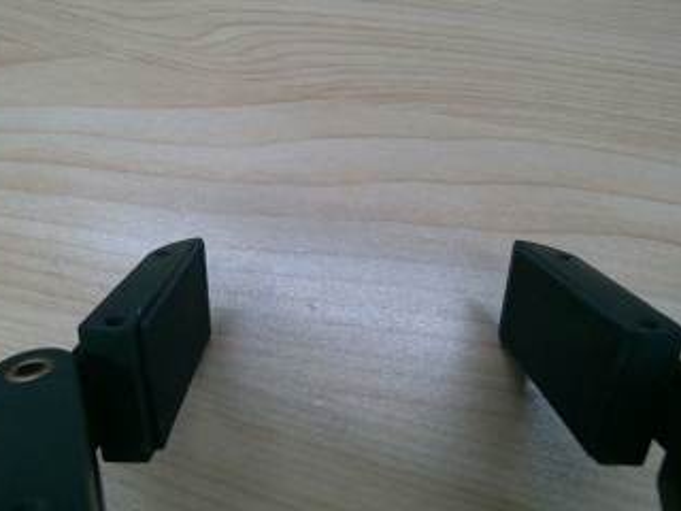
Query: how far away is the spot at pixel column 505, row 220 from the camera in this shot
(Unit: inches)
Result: 4.9
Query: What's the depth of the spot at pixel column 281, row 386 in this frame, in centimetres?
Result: 10.2
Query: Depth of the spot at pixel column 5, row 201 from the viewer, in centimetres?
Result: 11.9
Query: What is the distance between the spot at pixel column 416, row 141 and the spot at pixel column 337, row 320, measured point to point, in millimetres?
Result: 59
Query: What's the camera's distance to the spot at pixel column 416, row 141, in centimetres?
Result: 13.5
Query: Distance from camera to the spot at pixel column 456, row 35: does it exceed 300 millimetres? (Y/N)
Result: N
